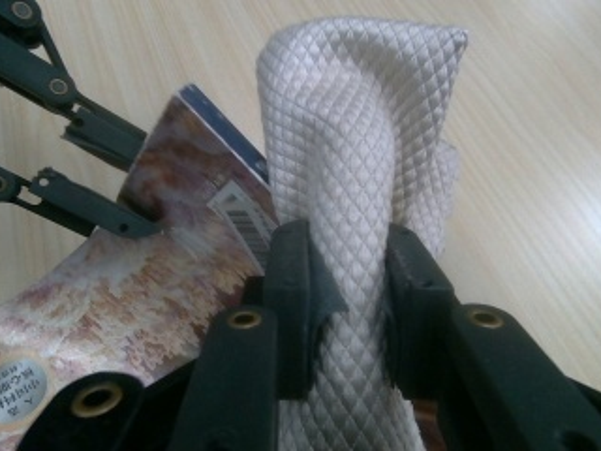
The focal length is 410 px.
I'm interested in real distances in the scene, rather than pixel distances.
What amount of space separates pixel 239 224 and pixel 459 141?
0.202 meters

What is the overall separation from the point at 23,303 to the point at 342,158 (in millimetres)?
174

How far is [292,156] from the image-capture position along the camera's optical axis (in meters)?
0.095

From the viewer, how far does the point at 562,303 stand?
0.767 feet

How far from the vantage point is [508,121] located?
0.296 meters

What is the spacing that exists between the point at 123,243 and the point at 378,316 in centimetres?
12.8

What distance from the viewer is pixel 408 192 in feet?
0.339

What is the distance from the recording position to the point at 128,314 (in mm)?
184

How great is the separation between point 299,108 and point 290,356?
0.054 metres

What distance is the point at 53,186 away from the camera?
0.127 metres

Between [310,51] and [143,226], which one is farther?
[143,226]

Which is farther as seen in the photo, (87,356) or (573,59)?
(573,59)

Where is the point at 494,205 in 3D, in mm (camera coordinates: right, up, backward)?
(123, 13, -258)

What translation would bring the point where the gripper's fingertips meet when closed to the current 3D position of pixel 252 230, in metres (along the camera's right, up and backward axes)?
(-0.024, 0.005, -0.015)

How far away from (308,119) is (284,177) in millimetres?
15

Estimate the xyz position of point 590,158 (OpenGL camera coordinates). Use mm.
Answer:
(210, 48, -293)

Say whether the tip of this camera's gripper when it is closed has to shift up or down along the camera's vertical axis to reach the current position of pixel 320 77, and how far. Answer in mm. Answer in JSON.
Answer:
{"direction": "up", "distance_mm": 41}

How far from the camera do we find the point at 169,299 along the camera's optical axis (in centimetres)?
17.8

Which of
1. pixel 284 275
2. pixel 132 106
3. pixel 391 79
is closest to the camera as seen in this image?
pixel 284 275

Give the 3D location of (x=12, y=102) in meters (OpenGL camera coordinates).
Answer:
(-0.164, 0.070, -0.231)

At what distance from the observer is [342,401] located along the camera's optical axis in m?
0.075

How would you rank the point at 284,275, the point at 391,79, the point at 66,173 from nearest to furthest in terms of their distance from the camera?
the point at 284,275 → the point at 391,79 → the point at 66,173

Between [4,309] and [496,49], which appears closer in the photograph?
[4,309]

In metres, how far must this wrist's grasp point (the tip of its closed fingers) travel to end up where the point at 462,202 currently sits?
0.171

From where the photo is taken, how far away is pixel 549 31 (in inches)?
14.01

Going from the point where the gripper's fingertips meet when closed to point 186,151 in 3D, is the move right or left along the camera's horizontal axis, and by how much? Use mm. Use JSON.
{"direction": "left", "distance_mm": 42}

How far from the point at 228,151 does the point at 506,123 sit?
0.851 feet
